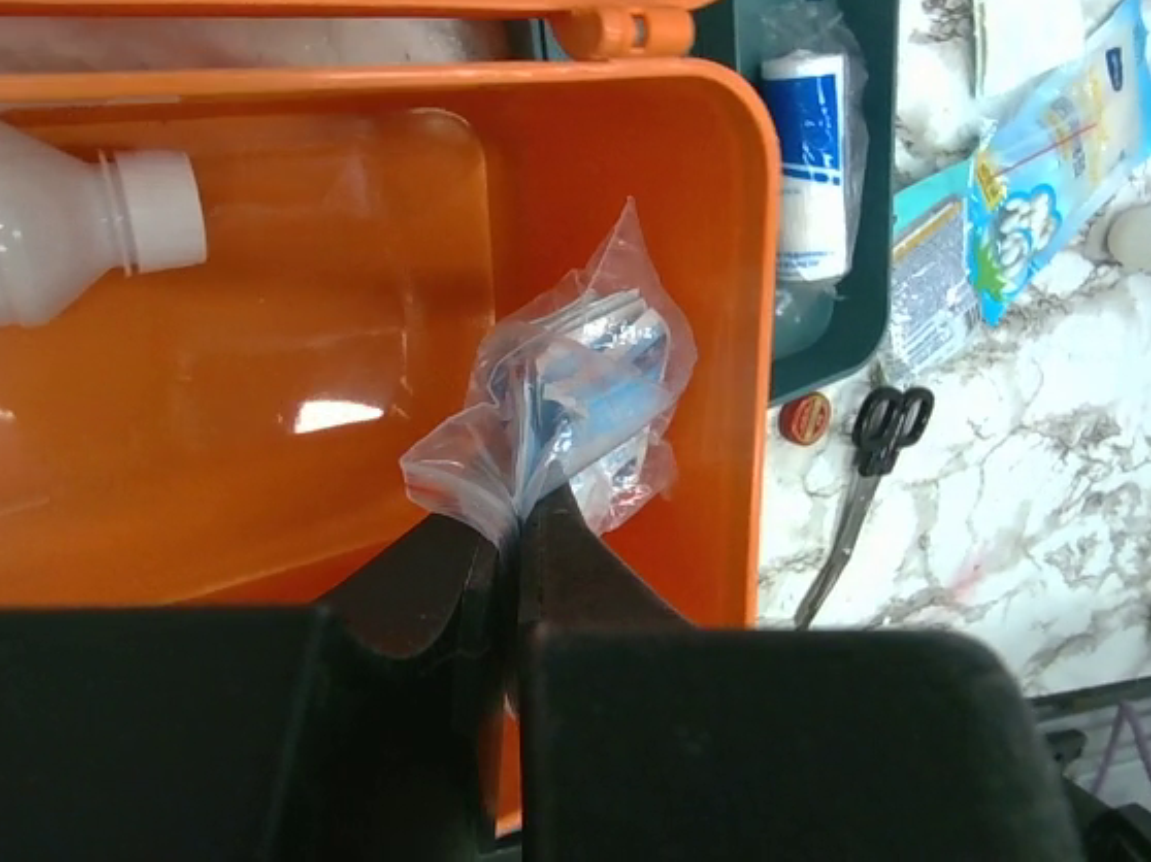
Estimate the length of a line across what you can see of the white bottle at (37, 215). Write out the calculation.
Real size ~ 4.0 cm
Opposite edges: (29, 137), (49, 319)
Size in the image = sqrt((49 - 29)**2 + (319 - 137)**2) = 183 px
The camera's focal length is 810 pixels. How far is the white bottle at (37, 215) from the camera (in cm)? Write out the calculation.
Depth = focal length * real size / size in the image = 810 * 4.0 / 183 = 17.7 cm
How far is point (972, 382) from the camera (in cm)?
44.2
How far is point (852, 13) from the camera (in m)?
0.310
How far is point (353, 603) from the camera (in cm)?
7.9
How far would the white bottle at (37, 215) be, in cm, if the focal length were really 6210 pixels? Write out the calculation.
Depth = focal length * real size / size in the image = 6210 * 4.0 / 183 = 135.7 cm
